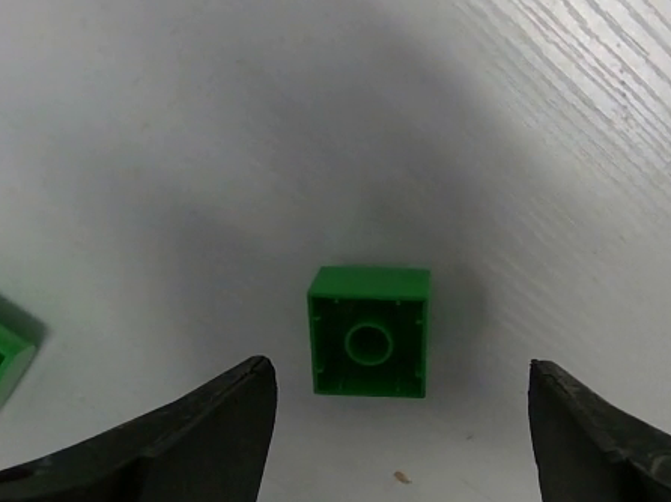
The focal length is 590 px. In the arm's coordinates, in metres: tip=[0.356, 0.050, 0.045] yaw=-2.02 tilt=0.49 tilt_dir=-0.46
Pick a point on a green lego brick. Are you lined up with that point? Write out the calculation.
Green lego brick: at (366, 308)
Spot straight below the gripper: (401, 345)
Offset right in the picture: about -0.010 m
Offset up in the picture: about 0.011 m
Picture right, in the arm's axes = (cos(yaw), sin(yaw)) = (cos(-2.02), sin(-2.02)) = (-0.434, -0.901)
Picture up, in the arm's axes = (-sin(yaw), cos(yaw)) = (0.901, -0.434)
Move = offset right * picture right + offset up * picture up = -0.010 * (-0.434, -0.901) + 0.011 * (0.901, -0.434) = (0.014, 0.004) m
Target = tip + move = (0.356, 0.050) + (0.014, 0.004) = (0.370, 0.054) m
Distance to move = sqrt(0.014^2 + 0.004^2) = 0.015 m
Lined up (within 0.02 m)? 0.015 < 0.02, so yes
